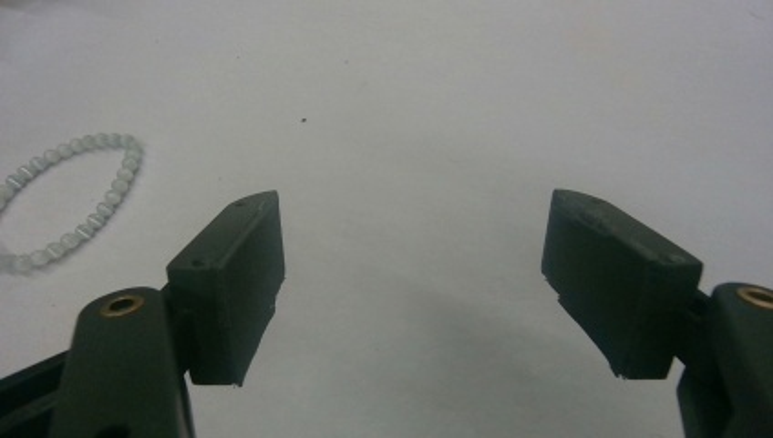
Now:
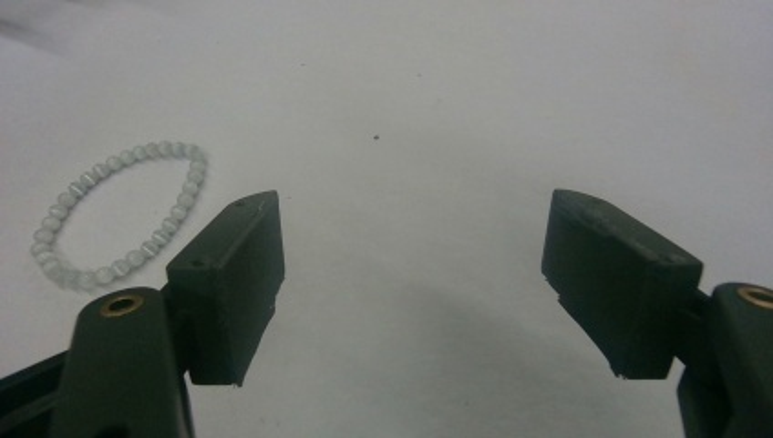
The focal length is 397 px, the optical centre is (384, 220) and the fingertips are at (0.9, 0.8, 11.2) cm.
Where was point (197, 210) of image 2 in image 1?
[132, 195]
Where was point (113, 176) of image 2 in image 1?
[52, 168]
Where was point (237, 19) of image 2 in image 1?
[177, 18]
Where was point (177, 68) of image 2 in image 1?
[116, 66]
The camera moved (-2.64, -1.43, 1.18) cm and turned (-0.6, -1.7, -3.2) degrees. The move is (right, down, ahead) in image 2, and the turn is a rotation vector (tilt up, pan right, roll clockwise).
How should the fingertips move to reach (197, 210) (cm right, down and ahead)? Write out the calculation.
In image 1: (132, 195)
Lens distortion: small
Corrected for the turn = (132, 195) rotated by (0.6, 1.7, 3.2) degrees = (150, 178)
Parallax in x = 150 - 197 = -47 px
Pixels from centre = 150 - 384 = -234 px
Depth = (focal length * move right - pixels from centre * move ahead) / parallax = (397 * (-2.64) - (-234) * 1.18) / (-47) = (-1048.08 - (-276.12)) / (-47) = -771.96 / (-47) = 16.4 cm
Right of the camera = (x - centre x) * depth / focal length = (197 - 384) * 16.4 / 397 = -7.7 cm
Down from the camera = (y - centre y) * depth / focal length = (210 - 220) * 16.4 / 397 = -0.4 cm
Offset = (right, down, depth) - fingertips = (-7.7, -0.4, 16.4) - (0.9, 0.8, 11.2) = (-8.6, -1.2, 5.2) cm
Is that point where the fingertips would close? no
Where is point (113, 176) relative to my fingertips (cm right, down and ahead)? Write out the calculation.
In image 1: (52, 168)
Lens distortion: small
Corrected for the turn = (52, 168) rotated by (0.6, 1.7, 3.2) degrees = (74, 147)
Parallax in x = 74 - 113 = -39 px
Pixels from centre = 74 - 384 = -310 px
Depth = (focal length * move right - pixels from centre * move ahead) / parallax = (397 * (-2.64) - (-310) * 1.18) / (-39) = (-1048.08 - (-365.8)) / (-39) = -682.28 / (-39) = 17.5 cm
Right of the camera: about -12.1 cm
Down from the camera: about -2.0 cm
Offset = (right, down, depth) - fingertips = (-12.1, -2.0, 17.5) - (0.9, 0.8, 11.2) = (-13.0, -2.8, 6.3) cm
Is that point where the fingertips would close? no
